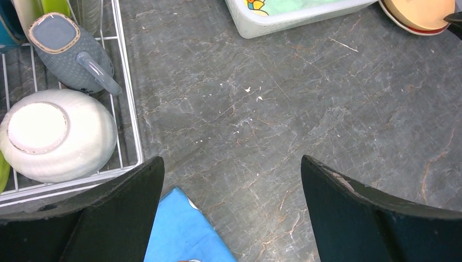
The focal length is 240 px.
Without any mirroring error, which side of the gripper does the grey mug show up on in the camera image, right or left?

left

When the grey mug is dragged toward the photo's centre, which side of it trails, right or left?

left

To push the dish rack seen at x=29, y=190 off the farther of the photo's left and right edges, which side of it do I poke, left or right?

left

